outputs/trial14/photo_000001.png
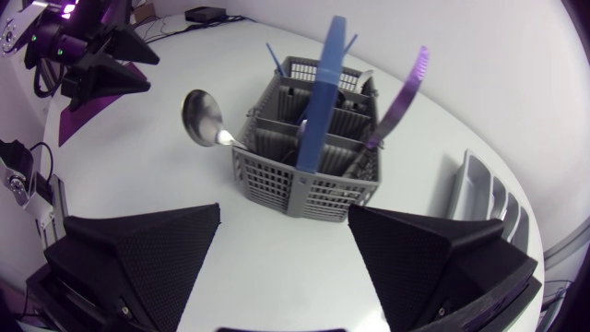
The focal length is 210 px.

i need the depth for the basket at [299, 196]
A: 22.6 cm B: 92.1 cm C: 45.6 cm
A
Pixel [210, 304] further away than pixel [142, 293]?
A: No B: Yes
B
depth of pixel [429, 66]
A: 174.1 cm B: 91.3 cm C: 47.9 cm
C
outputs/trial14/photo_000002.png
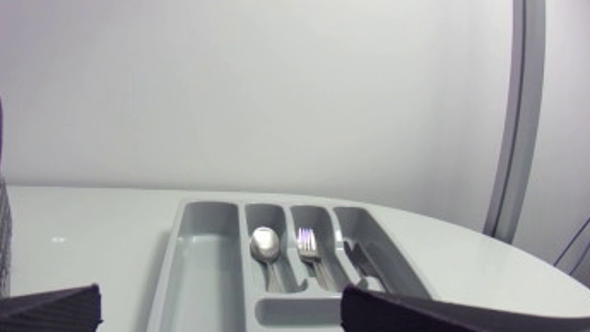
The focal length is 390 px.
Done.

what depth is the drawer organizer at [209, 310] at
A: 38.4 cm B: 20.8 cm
A
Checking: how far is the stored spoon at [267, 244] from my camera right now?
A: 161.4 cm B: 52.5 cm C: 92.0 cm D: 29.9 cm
B
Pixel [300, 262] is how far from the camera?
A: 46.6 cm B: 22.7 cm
A
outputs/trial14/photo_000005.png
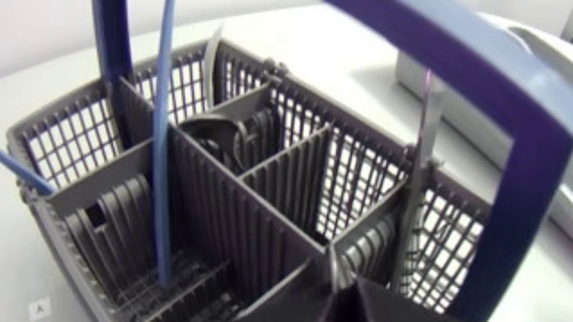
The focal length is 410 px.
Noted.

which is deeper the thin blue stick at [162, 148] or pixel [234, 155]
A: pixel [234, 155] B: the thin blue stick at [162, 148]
A
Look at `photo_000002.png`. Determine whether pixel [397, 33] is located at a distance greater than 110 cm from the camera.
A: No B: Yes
A
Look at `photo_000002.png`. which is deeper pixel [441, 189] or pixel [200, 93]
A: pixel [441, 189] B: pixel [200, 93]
A
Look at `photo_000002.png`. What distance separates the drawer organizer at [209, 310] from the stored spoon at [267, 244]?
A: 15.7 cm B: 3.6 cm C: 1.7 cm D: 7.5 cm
A
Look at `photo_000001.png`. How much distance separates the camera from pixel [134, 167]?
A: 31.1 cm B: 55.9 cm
A
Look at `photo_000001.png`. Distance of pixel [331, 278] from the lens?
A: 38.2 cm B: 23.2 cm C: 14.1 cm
B
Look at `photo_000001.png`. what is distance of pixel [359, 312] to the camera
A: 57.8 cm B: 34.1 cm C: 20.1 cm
C
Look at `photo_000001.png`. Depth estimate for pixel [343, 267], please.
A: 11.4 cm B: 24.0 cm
B
